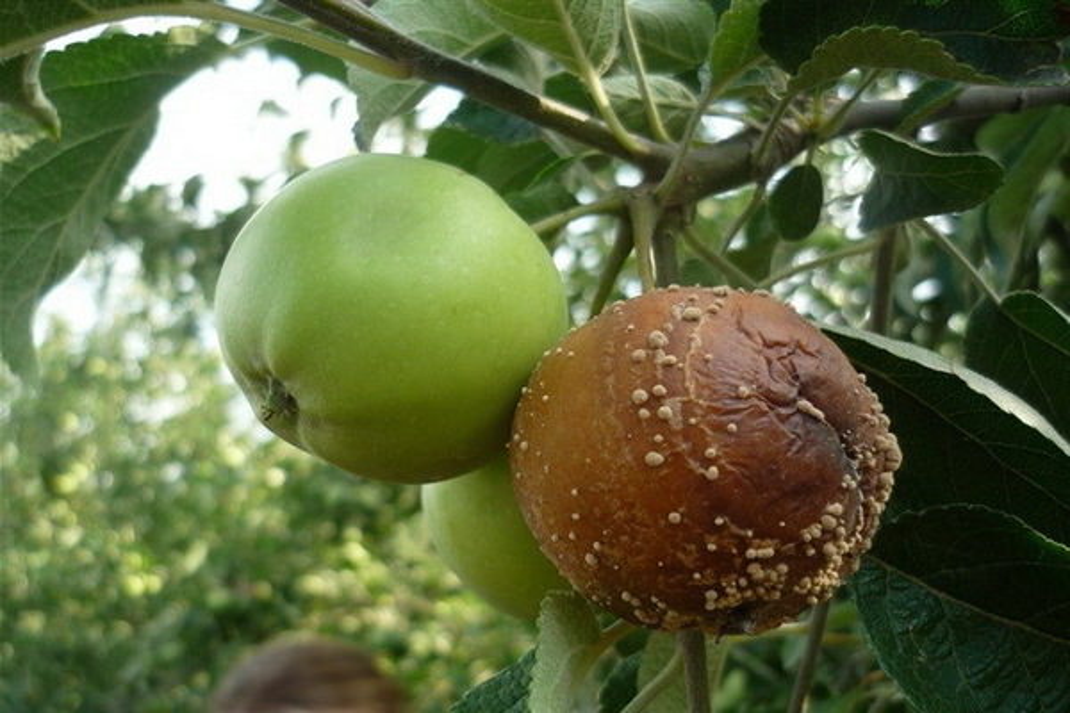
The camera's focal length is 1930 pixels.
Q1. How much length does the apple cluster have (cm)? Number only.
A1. 12.6

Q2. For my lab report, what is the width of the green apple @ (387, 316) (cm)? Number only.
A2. 6.3

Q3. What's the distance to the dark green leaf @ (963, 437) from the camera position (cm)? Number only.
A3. 37.7

